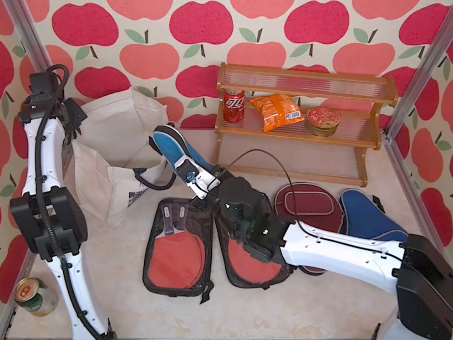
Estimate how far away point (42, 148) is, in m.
0.620
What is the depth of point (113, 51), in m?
1.029
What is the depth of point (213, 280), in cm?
88.1
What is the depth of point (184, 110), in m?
1.207
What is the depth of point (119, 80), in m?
1.102
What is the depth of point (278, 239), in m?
0.573
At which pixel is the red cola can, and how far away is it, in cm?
(233, 99), 96.3 cm
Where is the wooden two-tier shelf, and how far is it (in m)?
(285, 105), 1.014 m
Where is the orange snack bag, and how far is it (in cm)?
(276, 111), 100.7 cm
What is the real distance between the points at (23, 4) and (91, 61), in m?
0.225
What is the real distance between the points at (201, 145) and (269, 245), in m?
0.662
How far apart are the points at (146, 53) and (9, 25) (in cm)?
37.2
